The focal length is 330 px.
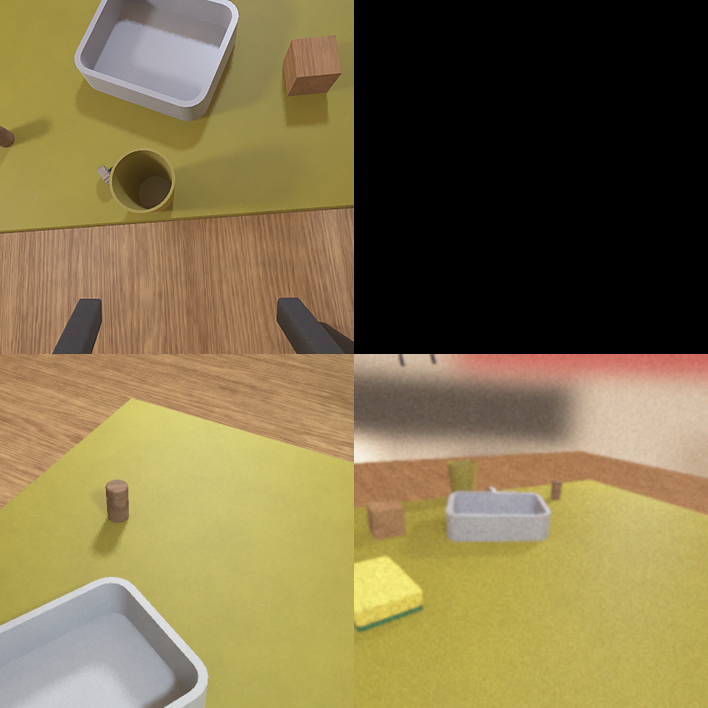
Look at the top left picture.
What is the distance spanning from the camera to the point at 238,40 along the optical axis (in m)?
0.46

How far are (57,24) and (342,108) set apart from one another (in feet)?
1.41

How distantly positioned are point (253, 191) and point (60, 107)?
296 millimetres

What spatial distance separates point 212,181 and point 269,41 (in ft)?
0.70

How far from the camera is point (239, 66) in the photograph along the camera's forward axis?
452 mm

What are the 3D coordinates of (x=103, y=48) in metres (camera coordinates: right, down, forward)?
(-0.108, -0.188, 0.476)

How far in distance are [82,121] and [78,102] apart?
30 millimetres

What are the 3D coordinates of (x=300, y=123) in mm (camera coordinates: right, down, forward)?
(161, -70, 427)

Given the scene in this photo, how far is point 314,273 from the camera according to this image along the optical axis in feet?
3.33

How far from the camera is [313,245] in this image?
103.3 centimetres

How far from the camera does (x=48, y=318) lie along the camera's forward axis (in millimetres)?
1066

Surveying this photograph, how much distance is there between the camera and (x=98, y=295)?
3.495 feet

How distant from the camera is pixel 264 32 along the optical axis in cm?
45.9

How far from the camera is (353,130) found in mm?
418

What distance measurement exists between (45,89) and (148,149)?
23.0 cm

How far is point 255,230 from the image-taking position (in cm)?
105.9

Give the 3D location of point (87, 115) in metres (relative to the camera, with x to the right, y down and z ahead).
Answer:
(-0.127, -0.088, 0.460)
